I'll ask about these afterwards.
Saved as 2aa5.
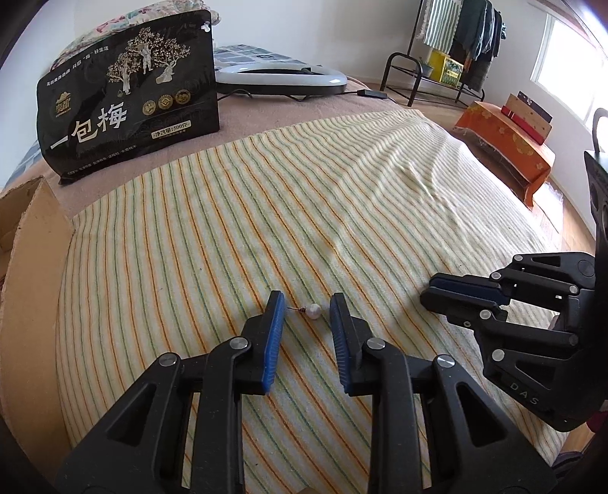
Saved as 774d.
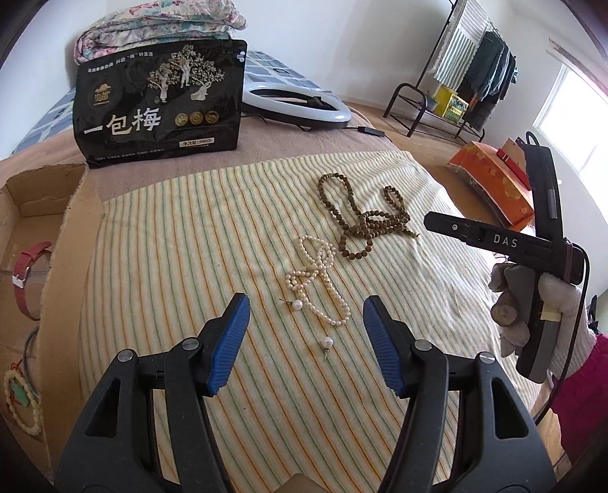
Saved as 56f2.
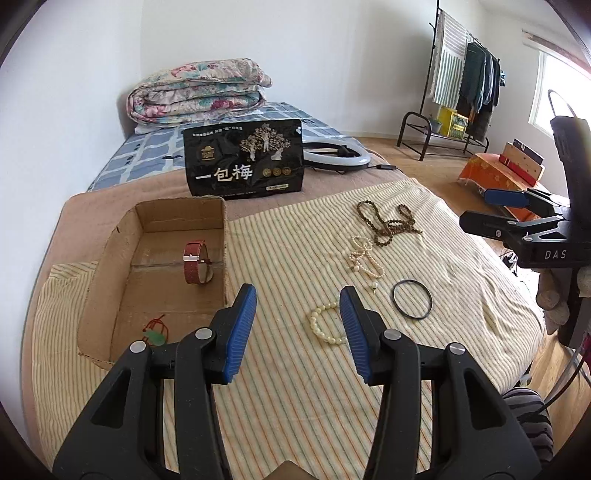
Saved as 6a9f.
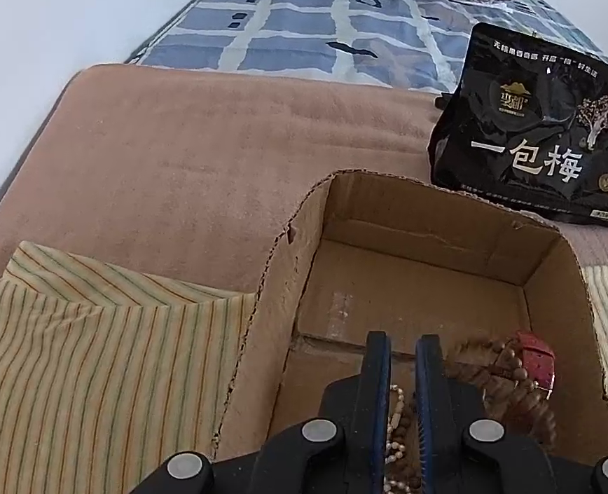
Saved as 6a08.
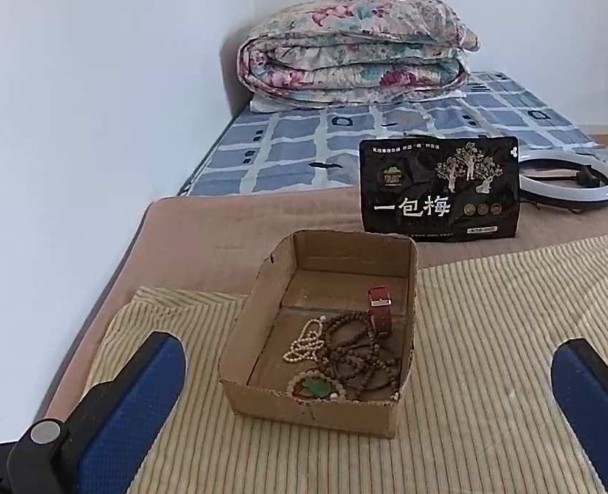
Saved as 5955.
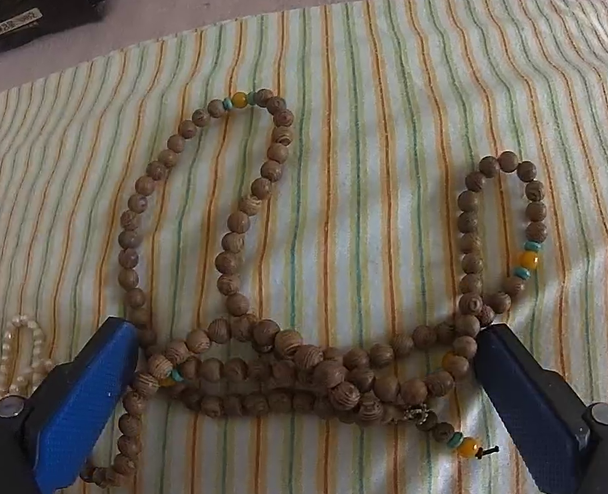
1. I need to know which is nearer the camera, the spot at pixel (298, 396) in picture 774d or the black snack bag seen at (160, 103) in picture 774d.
Should be the spot at pixel (298, 396) in picture 774d.
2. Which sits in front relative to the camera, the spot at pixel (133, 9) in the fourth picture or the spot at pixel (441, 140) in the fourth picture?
Closer: the spot at pixel (441, 140) in the fourth picture
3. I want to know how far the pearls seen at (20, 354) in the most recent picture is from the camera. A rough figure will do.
Depth: 12 centimeters.
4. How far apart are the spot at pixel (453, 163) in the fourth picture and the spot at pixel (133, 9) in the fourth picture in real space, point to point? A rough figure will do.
It's about 50 centimeters.
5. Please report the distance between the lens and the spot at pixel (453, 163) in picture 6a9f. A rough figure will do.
It's 34 centimeters away.
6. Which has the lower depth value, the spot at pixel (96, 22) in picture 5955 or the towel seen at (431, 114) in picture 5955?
The towel seen at (431, 114) in picture 5955 is closer.
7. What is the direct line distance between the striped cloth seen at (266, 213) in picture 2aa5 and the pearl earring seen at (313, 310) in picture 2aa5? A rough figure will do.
My estimate is 8 centimeters.
